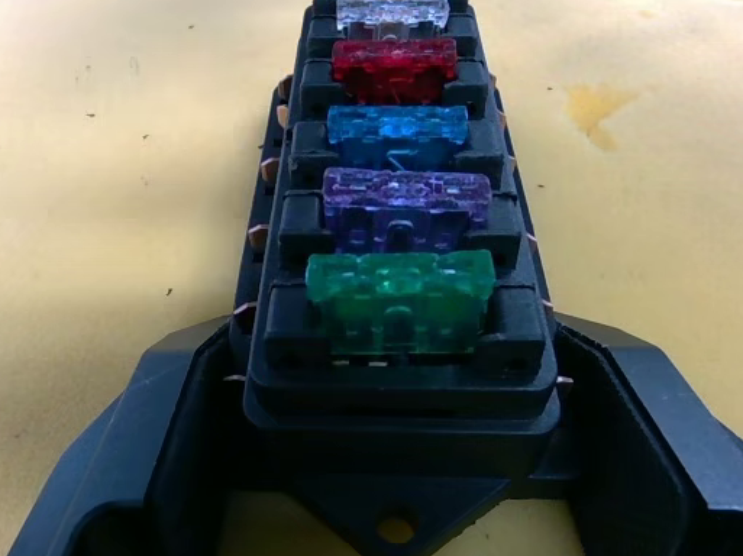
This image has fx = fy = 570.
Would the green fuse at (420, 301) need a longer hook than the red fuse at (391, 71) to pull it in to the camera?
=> no
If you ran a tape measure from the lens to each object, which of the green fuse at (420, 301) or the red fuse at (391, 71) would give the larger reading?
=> the red fuse
